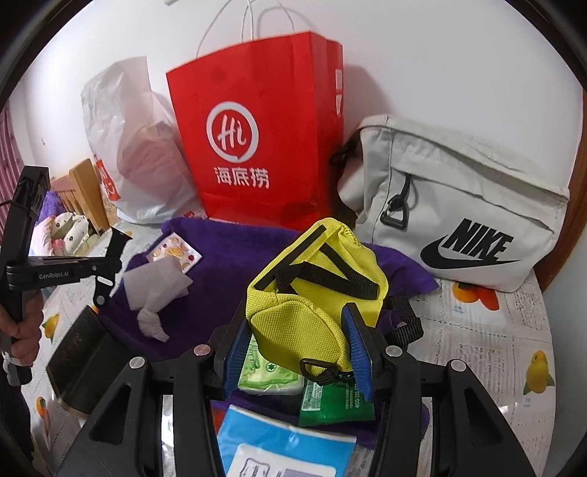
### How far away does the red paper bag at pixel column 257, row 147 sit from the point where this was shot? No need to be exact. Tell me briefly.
0.26 meters or so.

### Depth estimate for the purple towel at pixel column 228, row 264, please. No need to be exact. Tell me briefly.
Depth: 0.30 meters.

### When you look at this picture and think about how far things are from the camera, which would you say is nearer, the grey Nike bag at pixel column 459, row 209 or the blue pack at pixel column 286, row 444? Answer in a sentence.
Pretty sure it's the blue pack.

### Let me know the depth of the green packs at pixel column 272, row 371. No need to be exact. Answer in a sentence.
It's roughly 0.17 meters from the lens.

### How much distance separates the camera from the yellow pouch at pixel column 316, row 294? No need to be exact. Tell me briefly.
Depth: 0.12 meters.

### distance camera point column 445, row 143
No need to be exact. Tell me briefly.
0.18 meters.

